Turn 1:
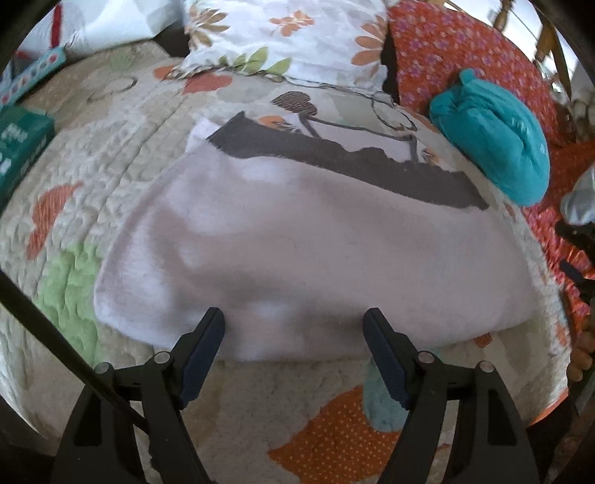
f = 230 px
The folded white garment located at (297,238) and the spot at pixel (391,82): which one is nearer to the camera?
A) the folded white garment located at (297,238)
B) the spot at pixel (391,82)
A)
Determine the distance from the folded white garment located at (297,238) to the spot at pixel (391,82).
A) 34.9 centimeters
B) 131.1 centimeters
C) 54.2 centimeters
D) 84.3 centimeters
C)
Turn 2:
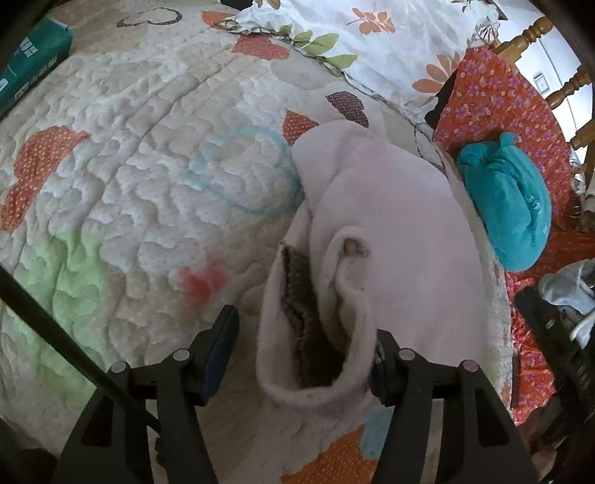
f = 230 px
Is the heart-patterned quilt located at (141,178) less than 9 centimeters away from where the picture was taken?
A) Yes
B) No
B)
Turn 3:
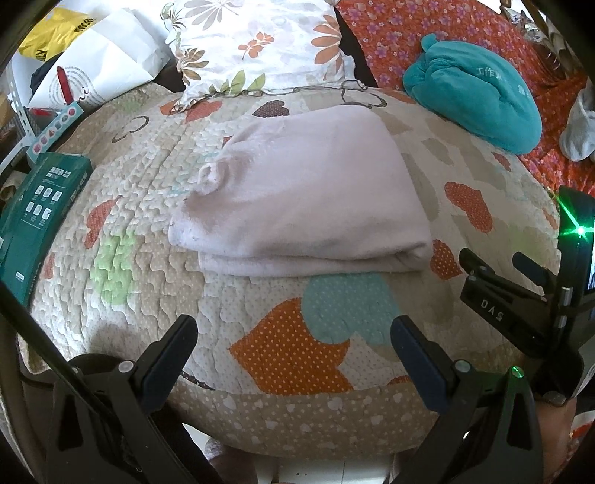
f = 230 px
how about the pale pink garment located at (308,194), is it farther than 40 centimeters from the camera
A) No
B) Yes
A)
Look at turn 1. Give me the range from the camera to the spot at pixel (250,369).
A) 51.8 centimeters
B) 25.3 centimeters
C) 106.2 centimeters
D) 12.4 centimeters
D)
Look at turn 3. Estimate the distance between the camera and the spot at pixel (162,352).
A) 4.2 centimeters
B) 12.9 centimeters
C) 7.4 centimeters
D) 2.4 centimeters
C)
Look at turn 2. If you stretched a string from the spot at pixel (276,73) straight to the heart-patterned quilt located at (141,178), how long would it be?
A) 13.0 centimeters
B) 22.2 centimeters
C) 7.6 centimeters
B)
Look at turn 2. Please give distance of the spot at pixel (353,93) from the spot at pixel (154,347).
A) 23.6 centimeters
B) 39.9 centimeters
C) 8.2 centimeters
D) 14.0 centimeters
B)
